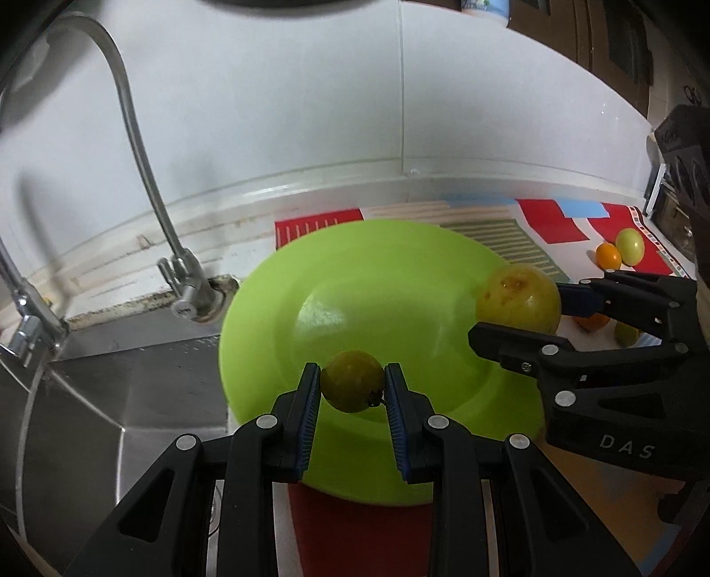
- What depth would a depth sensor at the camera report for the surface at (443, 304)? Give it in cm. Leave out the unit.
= 18.6
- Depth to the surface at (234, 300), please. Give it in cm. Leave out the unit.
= 17.8
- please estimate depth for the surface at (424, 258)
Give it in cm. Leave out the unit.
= 21.4
